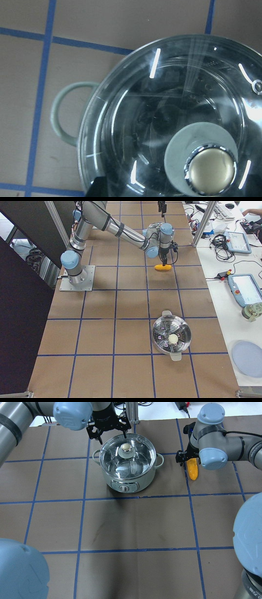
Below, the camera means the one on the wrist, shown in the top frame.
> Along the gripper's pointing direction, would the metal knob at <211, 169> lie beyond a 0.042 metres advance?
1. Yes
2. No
2.
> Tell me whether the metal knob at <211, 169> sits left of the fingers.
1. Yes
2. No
2.
